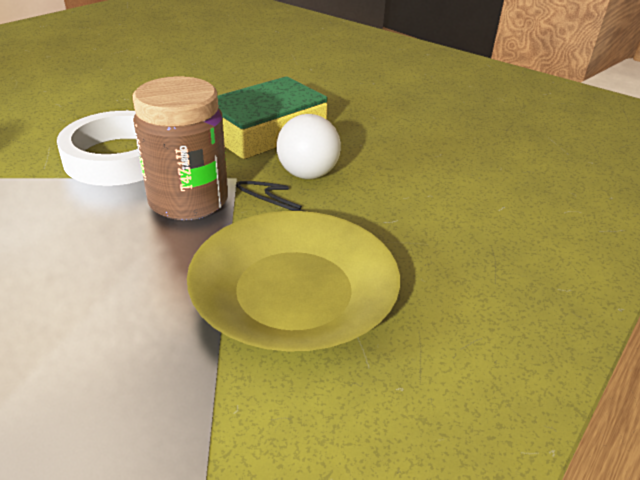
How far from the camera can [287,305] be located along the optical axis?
0.378m

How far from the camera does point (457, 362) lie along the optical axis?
35.0cm

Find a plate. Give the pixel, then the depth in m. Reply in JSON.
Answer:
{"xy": [293, 281], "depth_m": 0.397}

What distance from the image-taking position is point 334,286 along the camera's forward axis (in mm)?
394

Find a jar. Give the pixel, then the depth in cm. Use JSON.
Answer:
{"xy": [181, 147], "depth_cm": 41.1}

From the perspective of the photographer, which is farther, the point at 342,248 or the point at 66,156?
the point at 66,156

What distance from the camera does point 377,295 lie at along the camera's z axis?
37.4cm

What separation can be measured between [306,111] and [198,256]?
230 millimetres

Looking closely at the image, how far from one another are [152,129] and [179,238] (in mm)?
85

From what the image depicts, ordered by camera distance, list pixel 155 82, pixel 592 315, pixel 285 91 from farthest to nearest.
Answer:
1. pixel 285 91
2. pixel 155 82
3. pixel 592 315

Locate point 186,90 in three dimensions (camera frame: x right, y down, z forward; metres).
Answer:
(-0.099, -0.111, 0.421)

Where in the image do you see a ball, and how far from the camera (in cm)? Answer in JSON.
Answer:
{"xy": [308, 146], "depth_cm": 47.6}

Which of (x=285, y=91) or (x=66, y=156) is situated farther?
(x=285, y=91)

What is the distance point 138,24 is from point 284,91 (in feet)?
1.299

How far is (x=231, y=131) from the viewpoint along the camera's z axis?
0.533m

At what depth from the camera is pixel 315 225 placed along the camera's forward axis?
43.1 centimetres

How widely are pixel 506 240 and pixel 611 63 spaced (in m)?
1.447

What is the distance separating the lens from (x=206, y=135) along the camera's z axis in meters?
0.416

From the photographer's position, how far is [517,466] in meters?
0.296

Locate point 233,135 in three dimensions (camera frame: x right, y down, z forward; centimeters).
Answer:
(-8.1, -9.8, 53.3)
